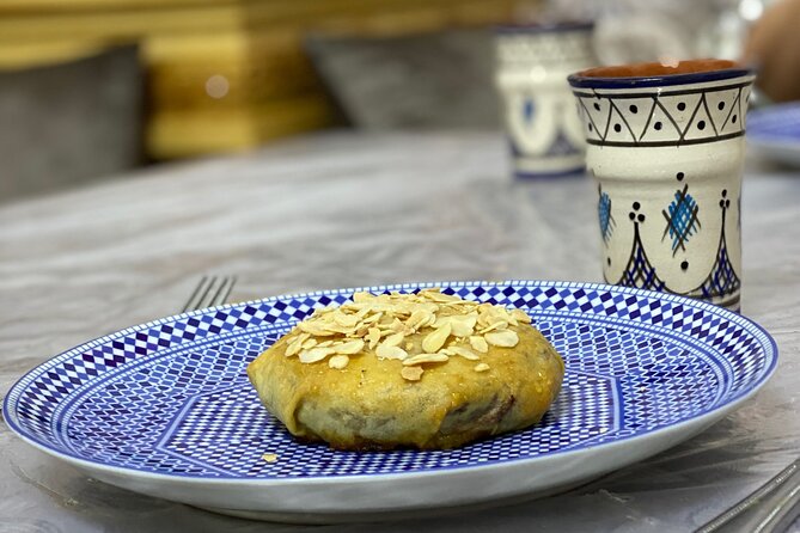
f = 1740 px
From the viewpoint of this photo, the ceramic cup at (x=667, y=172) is 75.2 centimetres away.
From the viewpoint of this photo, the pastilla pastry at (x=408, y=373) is 62.7 centimetres away.
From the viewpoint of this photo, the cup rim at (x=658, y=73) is 79.5 centimetres away.
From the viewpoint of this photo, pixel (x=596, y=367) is 69.4 centimetres away.
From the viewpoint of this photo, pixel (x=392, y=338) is 64.5 centimetres away.
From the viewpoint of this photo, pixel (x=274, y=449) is 63.9 centimetres away.
